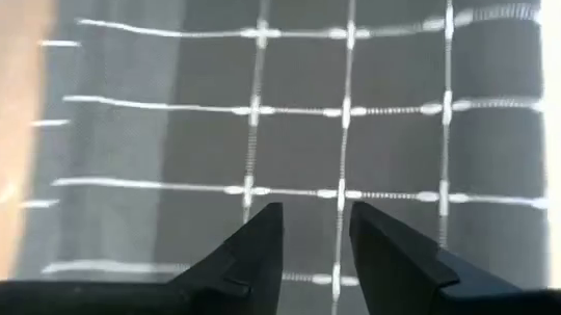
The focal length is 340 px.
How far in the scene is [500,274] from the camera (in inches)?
4.98

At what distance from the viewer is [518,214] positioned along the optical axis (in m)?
0.13

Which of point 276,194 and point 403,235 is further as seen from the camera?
point 276,194

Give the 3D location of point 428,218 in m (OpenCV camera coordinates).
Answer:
(0.058, 0.024, 0.131)

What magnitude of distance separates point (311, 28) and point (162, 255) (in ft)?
0.36

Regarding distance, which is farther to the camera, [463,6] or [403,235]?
[463,6]

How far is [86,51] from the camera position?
5.68 inches

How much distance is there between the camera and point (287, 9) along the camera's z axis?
0.14 meters

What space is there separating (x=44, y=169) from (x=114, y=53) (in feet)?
0.19

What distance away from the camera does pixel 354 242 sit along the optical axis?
99 mm

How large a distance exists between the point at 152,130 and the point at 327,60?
0.256ft

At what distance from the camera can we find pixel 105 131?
0.14 metres

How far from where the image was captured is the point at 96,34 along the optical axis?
145 mm

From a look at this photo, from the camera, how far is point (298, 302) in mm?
130

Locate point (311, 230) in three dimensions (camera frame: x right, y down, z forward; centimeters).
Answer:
(1.2, 2.9, 13.4)

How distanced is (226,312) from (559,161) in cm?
14.2

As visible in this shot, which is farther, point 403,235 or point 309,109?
point 309,109

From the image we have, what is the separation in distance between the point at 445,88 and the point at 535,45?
40mm

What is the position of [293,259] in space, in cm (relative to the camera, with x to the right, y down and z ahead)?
(0.5, 4.0, 13.3)

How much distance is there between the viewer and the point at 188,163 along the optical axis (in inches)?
5.44
